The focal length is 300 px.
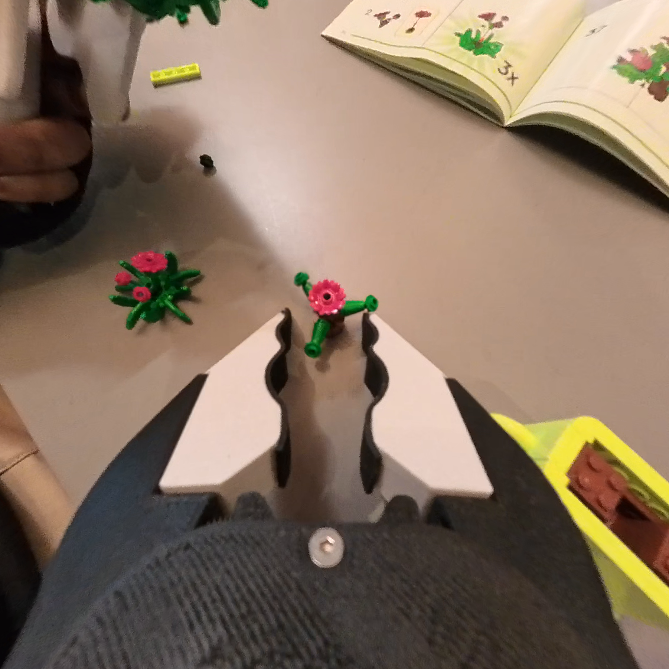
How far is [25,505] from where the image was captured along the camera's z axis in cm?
14.3

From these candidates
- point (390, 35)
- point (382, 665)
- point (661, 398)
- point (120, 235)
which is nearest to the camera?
point (382, 665)

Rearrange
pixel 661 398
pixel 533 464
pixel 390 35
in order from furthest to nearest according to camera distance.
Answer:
pixel 390 35, pixel 661 398, pixel 533 464

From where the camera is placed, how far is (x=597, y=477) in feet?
0.326

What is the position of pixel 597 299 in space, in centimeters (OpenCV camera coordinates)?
(13.5, -1.7, 15.8)

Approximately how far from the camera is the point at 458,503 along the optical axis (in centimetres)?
6.0

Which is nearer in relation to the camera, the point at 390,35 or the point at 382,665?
the point at 382,665

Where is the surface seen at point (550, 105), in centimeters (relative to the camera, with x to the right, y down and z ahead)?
(11.6, -12.3, 16.8)

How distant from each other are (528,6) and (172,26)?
23.3 centimetres

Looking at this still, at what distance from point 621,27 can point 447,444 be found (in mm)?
264

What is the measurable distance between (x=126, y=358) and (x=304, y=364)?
0.307 ft

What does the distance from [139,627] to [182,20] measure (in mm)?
321

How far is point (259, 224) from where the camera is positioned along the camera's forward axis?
0.172m

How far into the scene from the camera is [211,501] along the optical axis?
0.194 feet

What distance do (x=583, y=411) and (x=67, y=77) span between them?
0.284 metres

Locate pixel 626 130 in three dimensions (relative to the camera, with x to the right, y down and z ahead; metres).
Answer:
(0.149, -0.104, 0.160)

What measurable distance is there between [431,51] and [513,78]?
5.0cm

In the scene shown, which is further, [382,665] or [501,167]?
[501,167]

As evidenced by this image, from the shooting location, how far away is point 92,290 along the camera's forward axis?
0.163 m

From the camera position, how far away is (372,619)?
0.042 meters

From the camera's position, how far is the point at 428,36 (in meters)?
0.187

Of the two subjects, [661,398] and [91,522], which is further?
[661,398]

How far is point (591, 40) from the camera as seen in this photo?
0.599ft
